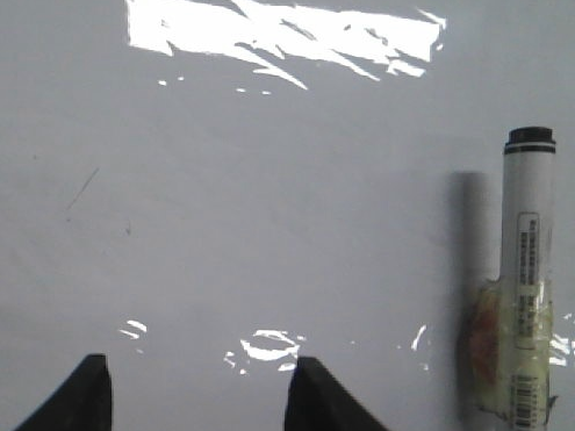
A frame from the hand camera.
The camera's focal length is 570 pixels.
Is the white marker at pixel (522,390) within a radius of 7.5 centimeters around the gripper fingertips? Return JSON. Answer: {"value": false}
